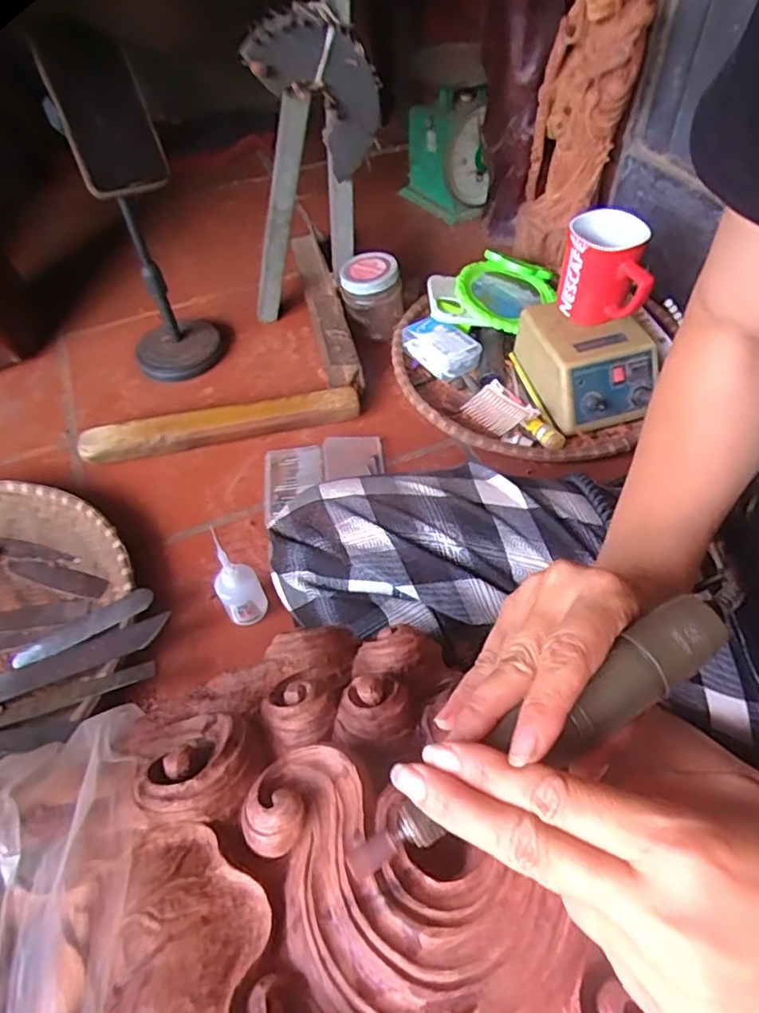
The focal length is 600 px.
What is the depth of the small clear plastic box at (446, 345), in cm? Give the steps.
Endpoints: (409, 324), (472, 371)
True span ≈ 9.3 cm
Span in pixels = √((472 − 409)² + (371 − 324)²) = 79 px
Depth = focal length × true span / span in pixels = 600 × 9.3 / 79 = 70.6 cm
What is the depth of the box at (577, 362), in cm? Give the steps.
Endpoints: (516, 360), (659, 360)
True span ≈ 15.9 cm
Span in pixels = 659 − 516 = 143 px
Depth = focal length × true span / span in pixels = 600 × 15.9 / 143 = 66.7 cm
